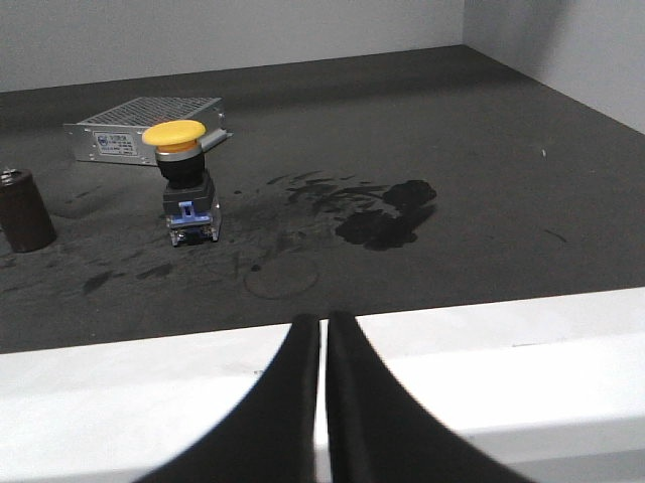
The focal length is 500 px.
1. What's the left/right, up/down, in/out move that gets the jaws onto the yellow-capped push-button switch seen at x=173, y=136? Roughly is fine. Use a full sentence.
Using the gripper's own axes, the move from the fingertips to the yellow-capped push-button switch seen at x=173, y=136 is 87 millimetres to the left, 12 millimetres up and 202 millimetres forward.
